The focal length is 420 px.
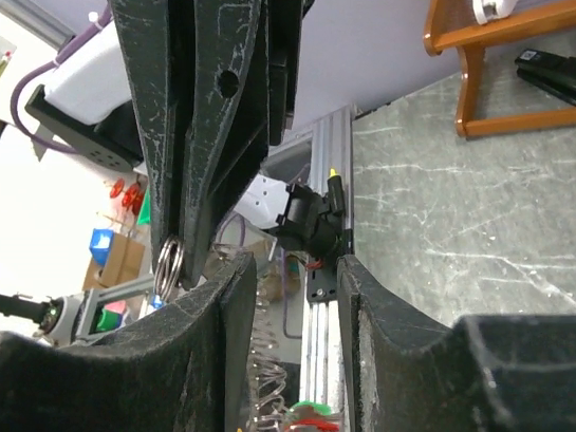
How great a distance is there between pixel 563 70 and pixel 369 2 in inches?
11.90

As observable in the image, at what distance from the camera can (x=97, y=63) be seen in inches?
13.74

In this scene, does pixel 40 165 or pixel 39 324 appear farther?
pixel 40 165

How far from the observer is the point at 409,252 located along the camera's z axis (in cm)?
60.3

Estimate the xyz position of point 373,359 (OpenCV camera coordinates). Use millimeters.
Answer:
(15, 25, 72)

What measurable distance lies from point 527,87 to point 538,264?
274mm

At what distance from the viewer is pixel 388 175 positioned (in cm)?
69.1

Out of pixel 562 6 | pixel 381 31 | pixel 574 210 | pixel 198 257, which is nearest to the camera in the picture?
pixel 198 257

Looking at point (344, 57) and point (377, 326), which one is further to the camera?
point (344, 57)

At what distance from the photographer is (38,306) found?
3.498 ft

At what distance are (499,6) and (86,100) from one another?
1.477 feet

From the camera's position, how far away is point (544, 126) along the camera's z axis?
533 mm

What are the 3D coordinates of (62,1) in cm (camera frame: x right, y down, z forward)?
(-36.0, -34.3, 67.6)

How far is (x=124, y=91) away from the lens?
387 mm

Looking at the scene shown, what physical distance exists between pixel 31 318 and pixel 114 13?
3.689 ft

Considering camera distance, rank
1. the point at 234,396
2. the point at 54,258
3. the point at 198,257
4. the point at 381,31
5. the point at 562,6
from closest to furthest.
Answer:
the point at 234,396 < the point at 198,257 < the point at 562,6 < the point at 381,31 < the point at 54,258

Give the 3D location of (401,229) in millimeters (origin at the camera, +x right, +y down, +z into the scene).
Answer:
(173, 21, 628)

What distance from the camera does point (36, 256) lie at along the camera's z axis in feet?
8.439

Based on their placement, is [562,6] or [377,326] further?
[562,6]

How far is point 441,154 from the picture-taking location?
63.8 cm

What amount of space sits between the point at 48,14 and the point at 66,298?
2.350ft

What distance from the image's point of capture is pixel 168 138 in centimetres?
15.4

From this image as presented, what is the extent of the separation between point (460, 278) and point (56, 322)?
0.990m
